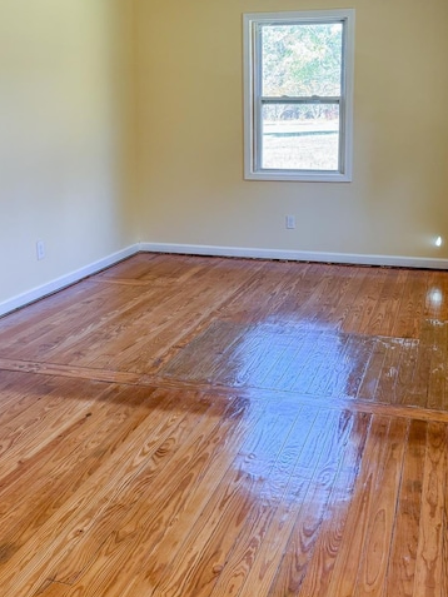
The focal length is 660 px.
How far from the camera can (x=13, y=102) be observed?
440 centimetres

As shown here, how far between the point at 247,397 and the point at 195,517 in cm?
98

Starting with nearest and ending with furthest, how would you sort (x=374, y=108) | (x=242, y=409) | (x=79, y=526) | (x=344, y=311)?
(x=79, y=526) → (x=242, y=409) → (x=344, y=311) → (x=374, y=108)

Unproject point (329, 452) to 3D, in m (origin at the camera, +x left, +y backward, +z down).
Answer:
(-0.44, -2.81, 0.63)

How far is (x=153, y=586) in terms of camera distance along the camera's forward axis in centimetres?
210

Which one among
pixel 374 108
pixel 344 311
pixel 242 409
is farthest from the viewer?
pixel 374 108

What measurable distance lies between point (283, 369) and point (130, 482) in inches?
49.0

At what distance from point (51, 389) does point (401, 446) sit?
174 centimetres

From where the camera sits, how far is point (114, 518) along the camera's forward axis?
2.42 m

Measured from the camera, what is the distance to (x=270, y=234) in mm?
6058

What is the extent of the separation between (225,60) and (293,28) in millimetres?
669

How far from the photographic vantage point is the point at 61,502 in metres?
2.52

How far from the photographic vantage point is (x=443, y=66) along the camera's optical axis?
17.0 feet

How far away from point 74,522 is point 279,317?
93.2 inches

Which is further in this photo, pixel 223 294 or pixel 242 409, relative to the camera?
pixel 223 294

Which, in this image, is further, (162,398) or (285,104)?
(285,104)

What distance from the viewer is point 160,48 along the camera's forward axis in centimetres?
588

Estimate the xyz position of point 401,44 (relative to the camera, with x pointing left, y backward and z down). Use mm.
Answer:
(-1481, -5233, -2119)

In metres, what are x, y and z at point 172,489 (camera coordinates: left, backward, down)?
(0.19, -2.58, 0.71)

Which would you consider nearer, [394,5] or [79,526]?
[79,526]

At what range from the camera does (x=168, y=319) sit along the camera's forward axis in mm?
4489

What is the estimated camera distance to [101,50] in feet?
17.7

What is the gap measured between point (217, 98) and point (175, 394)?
134 inches
